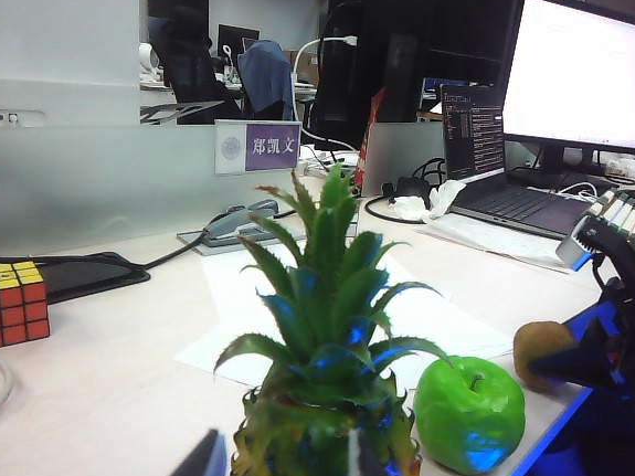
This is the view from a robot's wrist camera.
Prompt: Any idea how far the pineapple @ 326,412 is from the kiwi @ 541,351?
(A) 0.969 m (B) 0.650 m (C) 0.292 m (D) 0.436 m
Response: C

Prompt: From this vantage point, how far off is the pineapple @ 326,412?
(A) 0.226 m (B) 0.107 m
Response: A

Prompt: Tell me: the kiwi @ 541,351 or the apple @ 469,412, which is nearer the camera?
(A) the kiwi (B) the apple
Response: B

